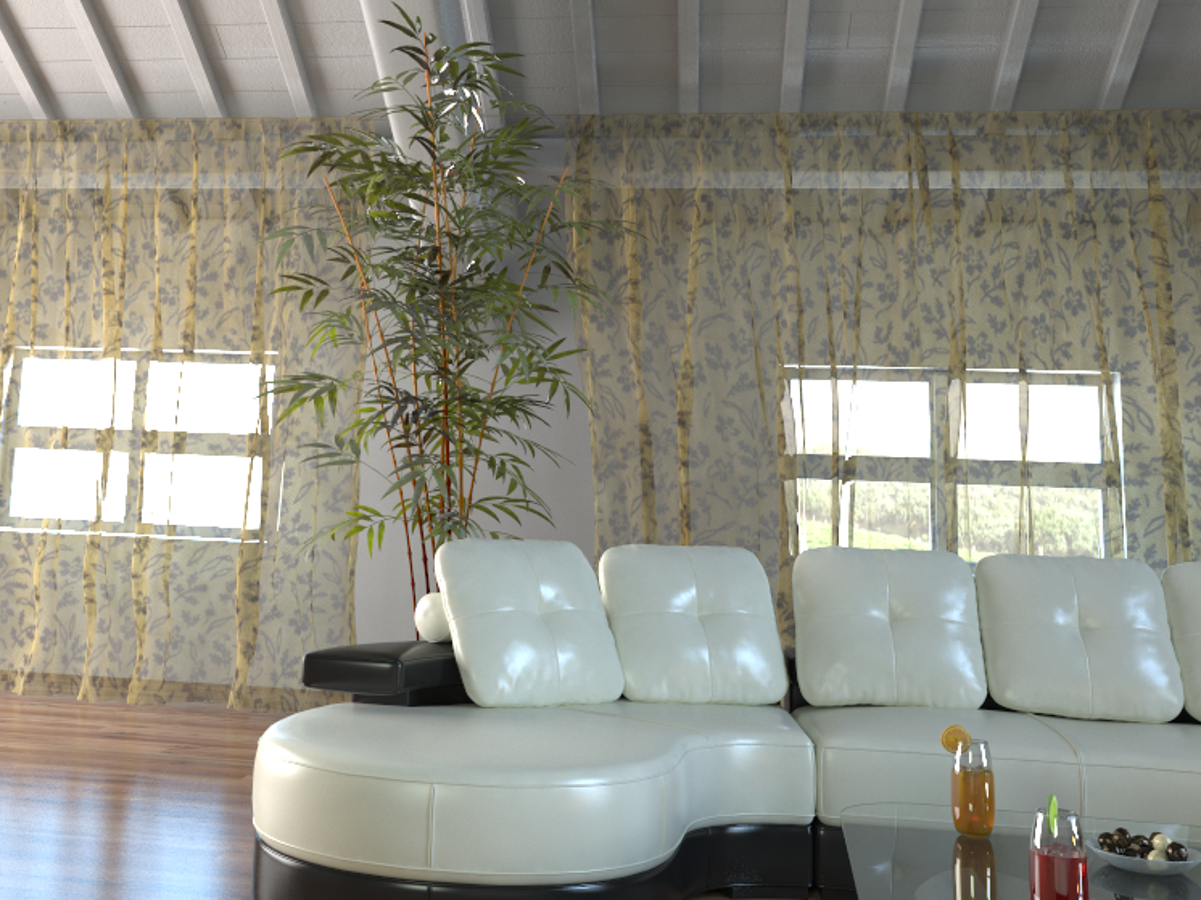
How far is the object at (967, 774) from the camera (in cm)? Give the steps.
Edge pixels: (961, 726), (977, 837)
Actual span ≈ 20.3 cm
Apparent span = √((977 - 961)² + (837 - 726)²) = 112 px
Focal length ≈ 1430 px
Distance from the camera = focal length × actual span / apparent span = 1430 × 20.3 / 112 = 259.2 cm
